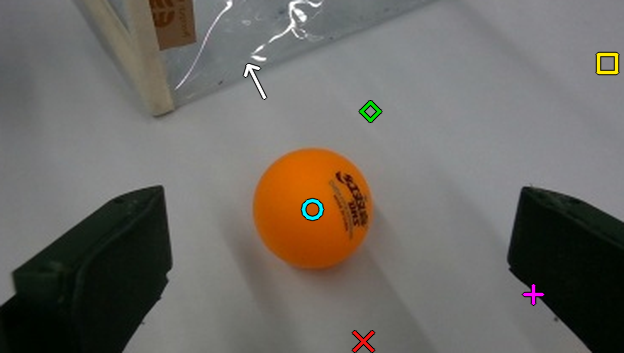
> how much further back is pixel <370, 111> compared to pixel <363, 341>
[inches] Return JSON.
{"estimate_in": 2.0}
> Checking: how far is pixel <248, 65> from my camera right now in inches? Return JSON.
{"estimate_in": 7.3}
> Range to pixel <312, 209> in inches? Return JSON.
{"estimate_in": 4.3}
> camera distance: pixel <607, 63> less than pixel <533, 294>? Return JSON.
{"estimate": false}
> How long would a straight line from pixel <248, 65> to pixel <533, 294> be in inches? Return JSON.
{"estimate_in": 6.2}
